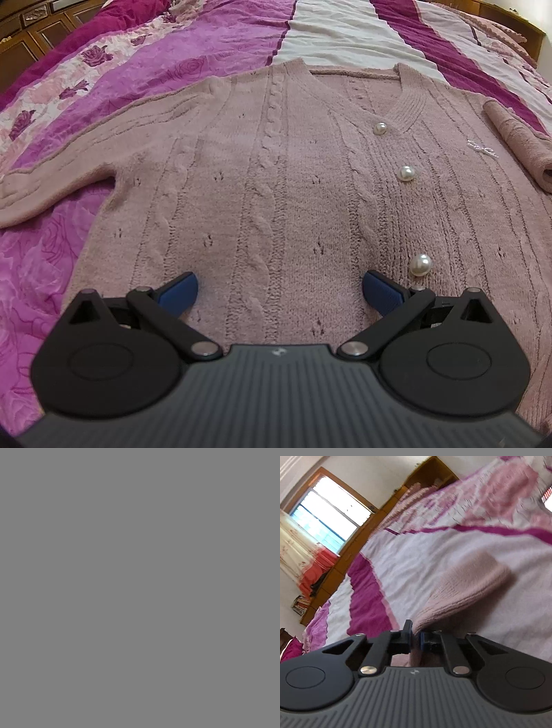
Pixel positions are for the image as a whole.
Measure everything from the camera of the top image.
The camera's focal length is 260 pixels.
So how far is the spot at pixel (x=346, y=286) from the dusty-pink knitted cardigan seen at (x=276, y=192) (inches)? Answer: 3.0 inches
the depth at the dusty-pink knitted cardigan seen at (x=276, y=192) (inches)? Answer: 6.7 inches
Find the depth of the spot at pixel (x=221, y=214). Answer in inches. Answer: 6.5 inches
What's the camera's distance to the spot at pixel (x=346, y=286) (inches)? Answer: 5.2 inches
How far back from the lens is the spot at pixel (x=120, y=233) (inches)? Answer: 6.3 inches
